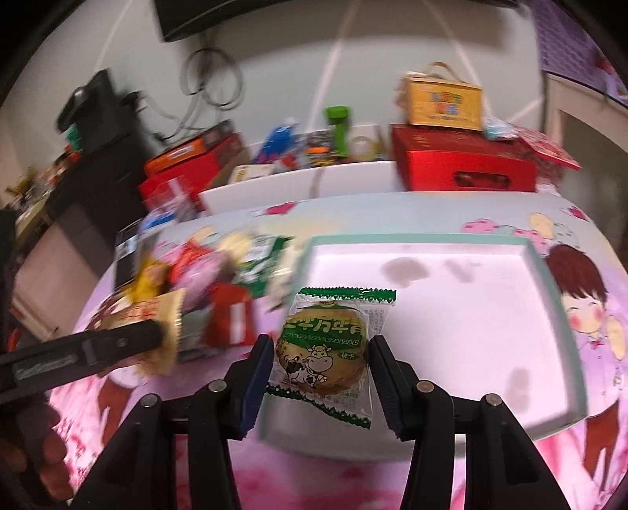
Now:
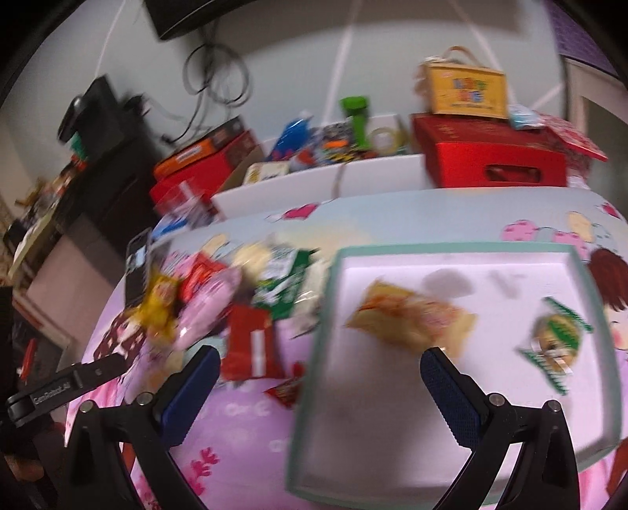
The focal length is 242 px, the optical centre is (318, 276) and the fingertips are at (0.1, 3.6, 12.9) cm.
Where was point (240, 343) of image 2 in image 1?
[221, 315]
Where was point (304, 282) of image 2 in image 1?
[280, 263]
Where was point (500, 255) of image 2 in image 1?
[457, 246]
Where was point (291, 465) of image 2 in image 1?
[263, 421]
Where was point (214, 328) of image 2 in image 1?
[199, 303]
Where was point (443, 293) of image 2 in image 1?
[401, 276]
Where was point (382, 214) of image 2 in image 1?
[353, 211]
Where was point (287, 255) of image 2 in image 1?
[266, 241]
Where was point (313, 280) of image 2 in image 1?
[287, 260]
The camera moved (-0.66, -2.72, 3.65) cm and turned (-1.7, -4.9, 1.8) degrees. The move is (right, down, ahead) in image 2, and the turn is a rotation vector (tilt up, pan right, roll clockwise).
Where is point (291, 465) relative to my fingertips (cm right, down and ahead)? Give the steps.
Match in image 1: (263, 421)
Lens distortion: too large to triangulate
Estimated depth ≈ 13.1 cm
Right of the camera ≈ -1.9 cm
Down from the camera ≈ 13.3 cm
From the fingertips = (right, down, depth) - fingertips = (-1.9, 13.3, 13.1) - (0.1, 3.6, 12.9) = (-2.0, 9.7, 0.2) cm
If I closed now, would that point be between the fingertips? no
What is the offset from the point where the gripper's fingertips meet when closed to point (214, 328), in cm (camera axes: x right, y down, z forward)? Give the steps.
Match in image 1: (199, 303)
Lens distortion: too large to triangulate
Estimated depth ≈ 25.6 cm
Right of the camera ≈ -11.9 cm
Down from the camera ≈ 6.0 cm
From the fingertips = (right, down, depth) - fingertips = (-11.9, 6.0, 25.6) - (0.1, 3.6, 12.9) = (-12.0, 2.4, 12.7) cm
If I closed now, would that point be between the fingertips? no
